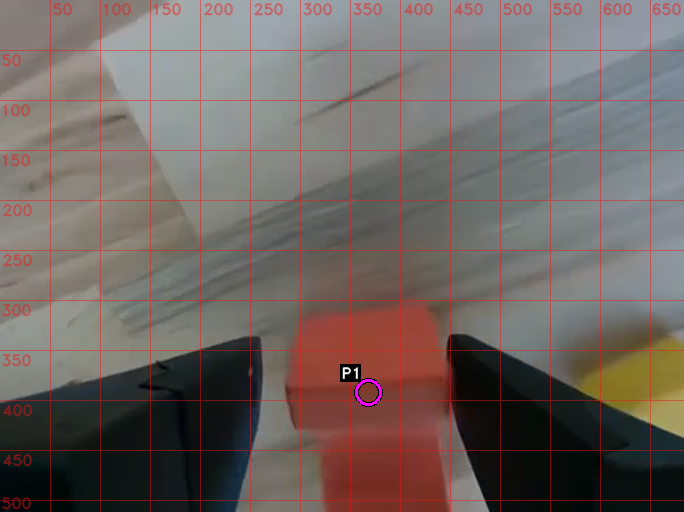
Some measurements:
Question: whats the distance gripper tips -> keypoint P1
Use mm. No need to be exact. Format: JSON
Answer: {"result_mm": 22}

